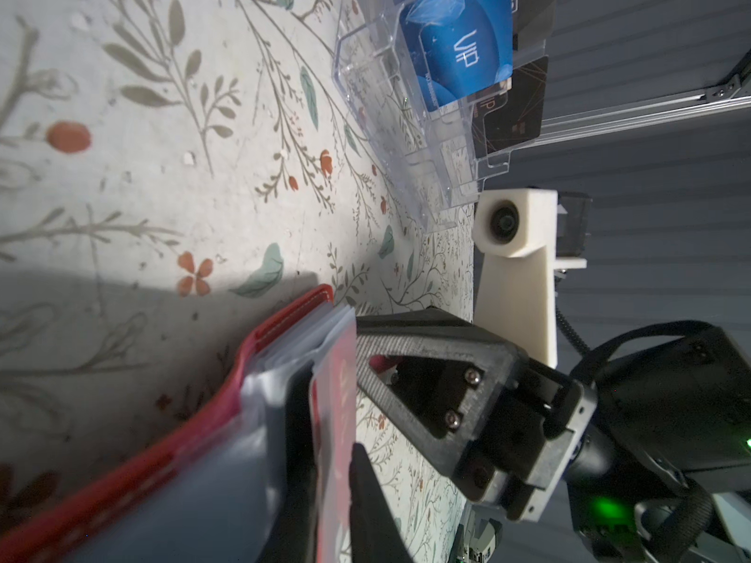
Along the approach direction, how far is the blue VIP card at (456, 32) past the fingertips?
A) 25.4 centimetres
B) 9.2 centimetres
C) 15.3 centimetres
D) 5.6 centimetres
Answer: C
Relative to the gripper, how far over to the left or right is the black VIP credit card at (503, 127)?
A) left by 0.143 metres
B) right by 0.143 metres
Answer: B
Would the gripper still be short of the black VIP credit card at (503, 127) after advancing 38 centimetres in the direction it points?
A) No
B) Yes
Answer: A
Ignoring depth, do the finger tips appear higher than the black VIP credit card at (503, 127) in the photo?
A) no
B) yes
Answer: A
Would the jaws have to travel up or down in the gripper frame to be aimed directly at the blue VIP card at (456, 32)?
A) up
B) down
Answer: A
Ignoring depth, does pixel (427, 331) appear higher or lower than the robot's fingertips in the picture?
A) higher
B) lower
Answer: A
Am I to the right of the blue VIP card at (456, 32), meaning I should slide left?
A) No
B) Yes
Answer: A
